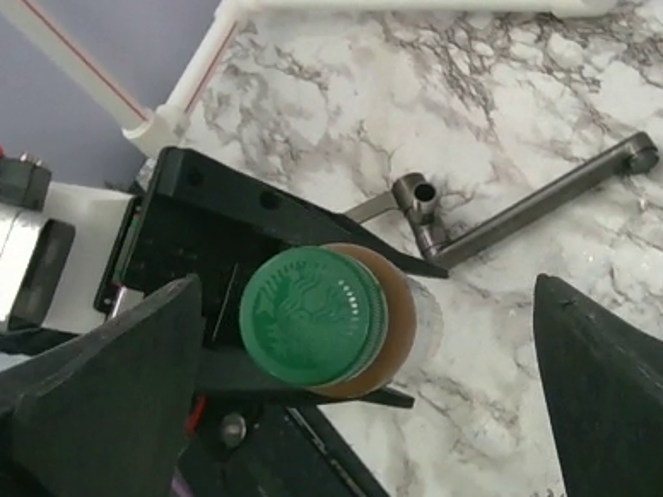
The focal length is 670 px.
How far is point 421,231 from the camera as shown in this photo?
54.1 centimetres

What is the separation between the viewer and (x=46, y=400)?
88mm

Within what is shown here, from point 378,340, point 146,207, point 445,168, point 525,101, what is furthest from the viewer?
point 445,168

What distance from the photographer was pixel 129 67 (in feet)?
2.535

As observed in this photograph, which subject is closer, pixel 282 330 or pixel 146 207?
pixel 282 330

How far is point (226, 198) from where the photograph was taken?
0.917 feet

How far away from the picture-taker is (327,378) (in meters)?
0.188

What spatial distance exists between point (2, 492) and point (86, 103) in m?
0.750

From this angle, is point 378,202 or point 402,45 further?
point 402,45

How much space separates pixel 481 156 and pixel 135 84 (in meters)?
0.439

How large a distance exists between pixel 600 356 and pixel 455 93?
0.511 m

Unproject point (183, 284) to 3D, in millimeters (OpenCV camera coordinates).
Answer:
(-31, 7, 147)

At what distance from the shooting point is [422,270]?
28.6cm

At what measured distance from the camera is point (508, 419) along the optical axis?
1.615 feet

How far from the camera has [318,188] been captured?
65.2 centimetres

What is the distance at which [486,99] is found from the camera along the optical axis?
0.559 meters

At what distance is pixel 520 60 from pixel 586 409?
19.40 inches

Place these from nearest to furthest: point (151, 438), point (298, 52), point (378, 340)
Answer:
point (151, 438), point (378, 340), point (298, 52)

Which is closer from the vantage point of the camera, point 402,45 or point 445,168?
point 445,168

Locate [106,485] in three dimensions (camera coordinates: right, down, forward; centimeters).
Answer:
(-3.3, 3.5, 10.5)

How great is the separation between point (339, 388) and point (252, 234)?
12.5 centimetres

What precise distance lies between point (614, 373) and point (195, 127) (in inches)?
29.14

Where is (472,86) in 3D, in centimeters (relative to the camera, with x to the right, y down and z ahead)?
(12.3, -14.2, 57.0)
